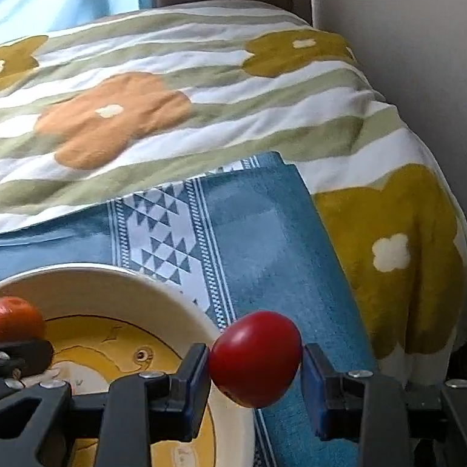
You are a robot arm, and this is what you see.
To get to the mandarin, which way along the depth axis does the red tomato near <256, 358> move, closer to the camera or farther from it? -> farther
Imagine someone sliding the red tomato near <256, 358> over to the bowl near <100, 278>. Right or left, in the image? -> left
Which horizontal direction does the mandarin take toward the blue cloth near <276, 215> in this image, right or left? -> right
